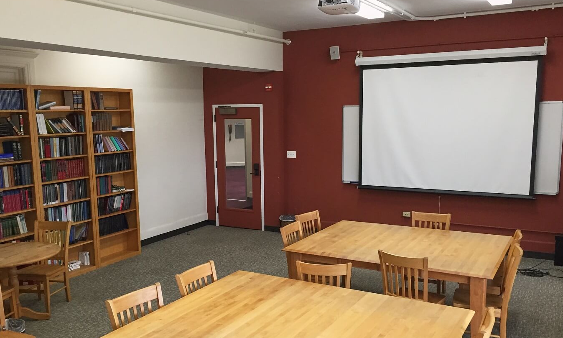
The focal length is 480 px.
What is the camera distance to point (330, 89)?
7.66 meters

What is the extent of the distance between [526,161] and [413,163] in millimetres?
1472

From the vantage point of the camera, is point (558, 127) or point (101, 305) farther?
point (558, 127)

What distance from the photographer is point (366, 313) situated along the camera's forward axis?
9.70ft

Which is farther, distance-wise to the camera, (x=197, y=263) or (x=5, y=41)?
(x=197, y=263)

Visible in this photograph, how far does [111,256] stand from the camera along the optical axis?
6.73 m

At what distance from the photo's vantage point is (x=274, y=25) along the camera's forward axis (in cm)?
736

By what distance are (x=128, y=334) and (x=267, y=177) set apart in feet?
18.4

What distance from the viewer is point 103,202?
21.5ft

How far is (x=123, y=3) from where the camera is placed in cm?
503

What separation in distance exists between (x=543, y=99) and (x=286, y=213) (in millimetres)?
4211

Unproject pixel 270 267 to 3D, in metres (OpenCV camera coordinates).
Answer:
(-0.14, 1.30, 6.34)

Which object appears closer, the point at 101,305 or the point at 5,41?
the point at 5,41

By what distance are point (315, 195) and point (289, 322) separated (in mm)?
5210

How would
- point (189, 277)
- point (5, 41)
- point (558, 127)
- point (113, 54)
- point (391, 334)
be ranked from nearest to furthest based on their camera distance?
point (391, 334) < point (189, 277) < point (5, 41) < point (113, 54) < point (558, 127)

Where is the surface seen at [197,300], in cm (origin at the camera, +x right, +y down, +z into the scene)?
(-57, 89, 322)

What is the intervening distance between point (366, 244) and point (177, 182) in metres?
4.40

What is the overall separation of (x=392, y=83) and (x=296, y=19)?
169 cm

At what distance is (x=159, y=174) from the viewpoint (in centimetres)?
768

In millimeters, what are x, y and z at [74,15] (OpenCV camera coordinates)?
(-1954, -1443, 4507)

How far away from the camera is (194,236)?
797cm

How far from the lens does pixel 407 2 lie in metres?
5.91

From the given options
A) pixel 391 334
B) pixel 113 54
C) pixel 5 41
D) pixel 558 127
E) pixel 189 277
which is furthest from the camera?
pixel 558 127
